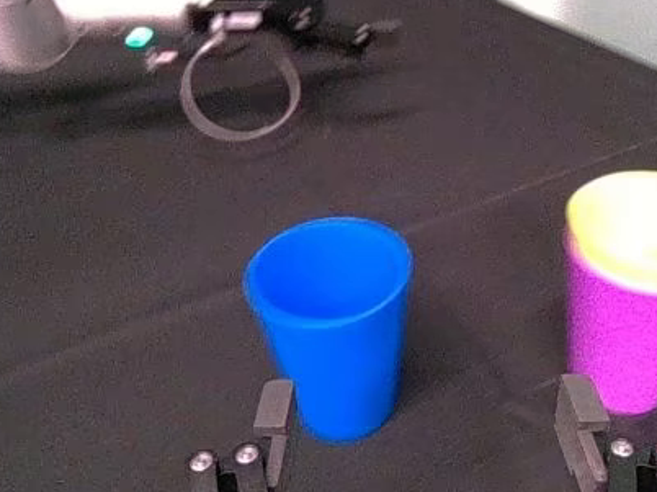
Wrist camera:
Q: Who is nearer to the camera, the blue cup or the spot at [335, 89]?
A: The blue cup
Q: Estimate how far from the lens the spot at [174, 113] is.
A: 56.9 cm
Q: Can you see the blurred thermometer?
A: No
